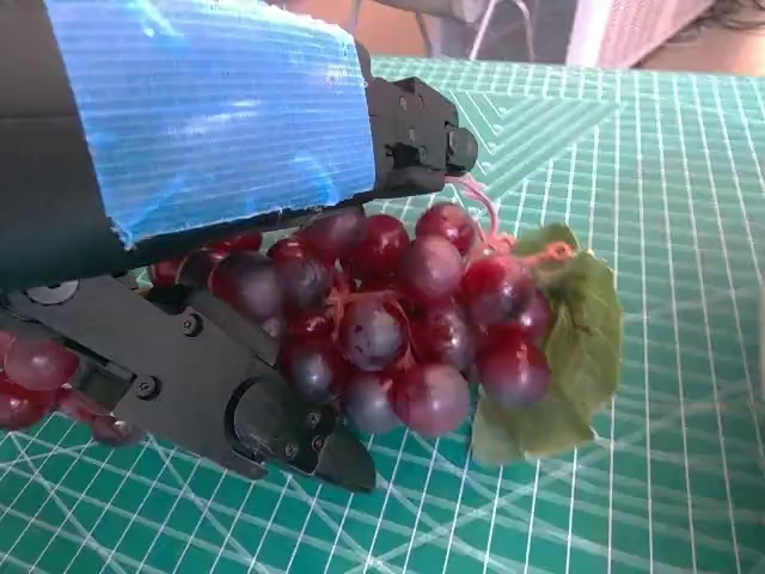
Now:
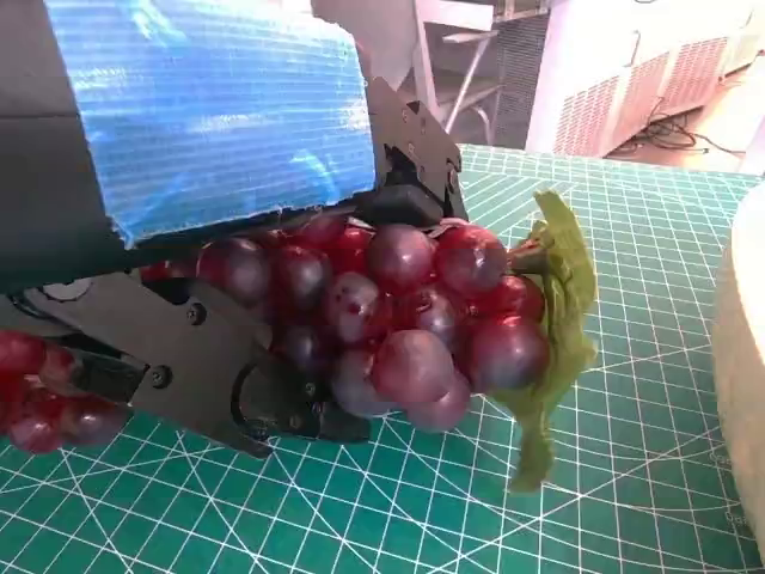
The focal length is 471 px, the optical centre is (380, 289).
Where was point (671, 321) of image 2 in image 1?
[719, 258]
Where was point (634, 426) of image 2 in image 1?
[671, 373]
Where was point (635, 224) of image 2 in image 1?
[688, 149]
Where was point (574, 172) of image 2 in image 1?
[622, 90]
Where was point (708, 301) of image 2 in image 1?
[761, 238]
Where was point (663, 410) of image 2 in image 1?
[703, 356]
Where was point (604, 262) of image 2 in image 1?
[651, 196]
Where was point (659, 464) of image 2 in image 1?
[694, 410]
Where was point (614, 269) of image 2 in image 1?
[662, 204]
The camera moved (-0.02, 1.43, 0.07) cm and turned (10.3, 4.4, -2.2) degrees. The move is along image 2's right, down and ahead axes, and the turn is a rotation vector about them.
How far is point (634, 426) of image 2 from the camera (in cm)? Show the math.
Same point in image 1: (671, 373)
Lens distortion: small
Without the rotation = (671, 373) rotated by (-10.3, -4.4, 2.2) degrees = (631, 469)
Shift in y = 469 − 426 = 43 px
Pixels from centre = 469 − 289 = 180 px
Depth = (focal length × move down − pixels from centre × move ahead) / shift = (471 × 1.43 − 180 × 0.07) / 43 = (673.53 − 12.6) / 43 = 660.93 / 43 = 15.4 cm
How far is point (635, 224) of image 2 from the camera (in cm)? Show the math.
Same point in image 1: (688, 149)
Lens distortion: small
Without the rotation = (688, 149) rotated by (-10.3, -4.4, 2.2) degrees = (633, 252)
Shift in y = 252 − 224 = 28 px
Pixels from centre = 252 − 289 = -37 px
Depth = (focal length × move down − pixels from centre × move ahead) / shift = (471 × 1.43 − (-37) × 0.07) / 28 = (673.53 − (-2.59)) / 28 = 676.12 / 28 = 24.1 cm
